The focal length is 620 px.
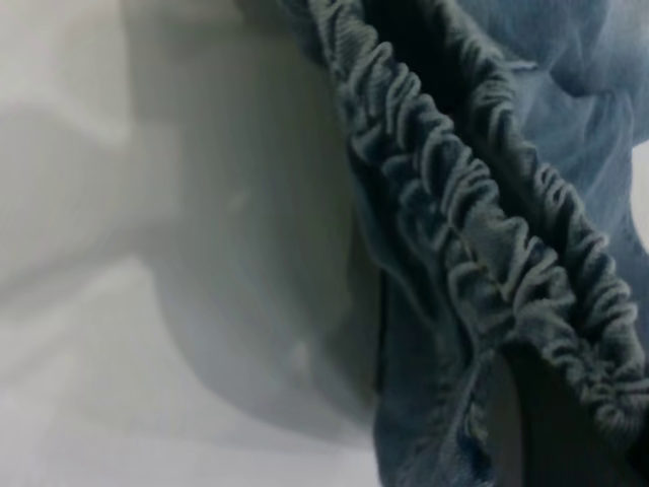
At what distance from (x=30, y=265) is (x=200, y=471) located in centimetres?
11.7

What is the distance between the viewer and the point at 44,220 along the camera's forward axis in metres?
0.175

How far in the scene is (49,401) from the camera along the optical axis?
191mm

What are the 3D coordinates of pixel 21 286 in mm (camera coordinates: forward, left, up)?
(177, 87, -10)

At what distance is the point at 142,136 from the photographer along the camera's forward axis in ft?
0.625

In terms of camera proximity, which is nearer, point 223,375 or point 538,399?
point 538,399

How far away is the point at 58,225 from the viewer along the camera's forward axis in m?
0.179

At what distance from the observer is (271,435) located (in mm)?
272

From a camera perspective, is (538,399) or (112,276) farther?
(112,276)

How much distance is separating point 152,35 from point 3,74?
0.044 m

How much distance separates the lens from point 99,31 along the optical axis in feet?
0.567

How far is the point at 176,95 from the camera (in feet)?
0.638

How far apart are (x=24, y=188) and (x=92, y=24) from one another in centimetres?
4.8

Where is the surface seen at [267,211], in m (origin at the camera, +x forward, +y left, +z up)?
(0.233, 0.024, 0.015)

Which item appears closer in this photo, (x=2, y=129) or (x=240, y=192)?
(x=2, y=129)

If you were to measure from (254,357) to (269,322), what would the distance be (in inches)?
0.61

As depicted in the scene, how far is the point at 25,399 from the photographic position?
185 mm
